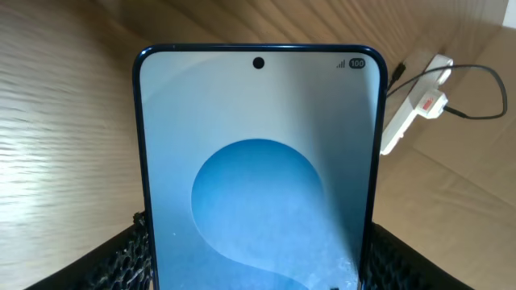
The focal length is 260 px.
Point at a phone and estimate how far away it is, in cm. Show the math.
Position in the image: (260, 113)
Opposite edges: (141, 167), (376, 167)
Apparent size = 376 - 141 = 235 px
Real size ~ 7.4 cm
Depth = focal length * real size / apparent size = 260 * 7.4 / 235 = 8.2 cm
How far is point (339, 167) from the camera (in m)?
0.082
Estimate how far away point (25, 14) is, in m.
0.094
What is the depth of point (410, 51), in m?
0.374
